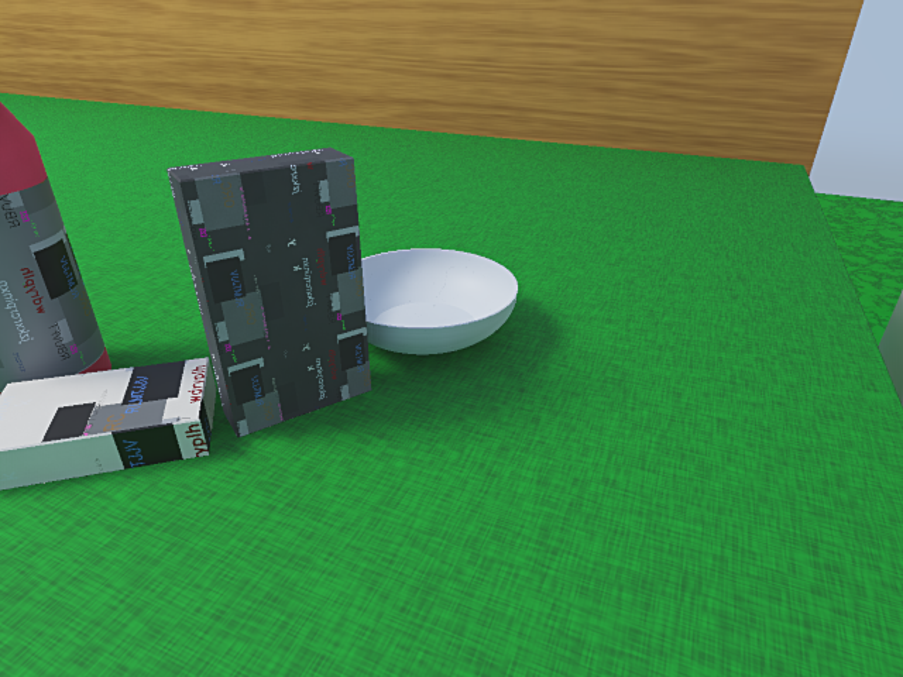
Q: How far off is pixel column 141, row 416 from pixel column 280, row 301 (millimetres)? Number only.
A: 90
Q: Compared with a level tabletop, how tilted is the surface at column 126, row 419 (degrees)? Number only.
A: 0
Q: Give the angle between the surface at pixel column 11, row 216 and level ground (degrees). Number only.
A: 90
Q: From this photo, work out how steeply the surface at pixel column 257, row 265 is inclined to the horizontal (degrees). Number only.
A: 90
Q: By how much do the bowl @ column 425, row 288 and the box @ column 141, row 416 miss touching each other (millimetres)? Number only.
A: 80
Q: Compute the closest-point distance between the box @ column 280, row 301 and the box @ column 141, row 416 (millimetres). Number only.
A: 5
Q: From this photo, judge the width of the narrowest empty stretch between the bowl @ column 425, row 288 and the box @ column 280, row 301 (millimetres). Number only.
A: 5
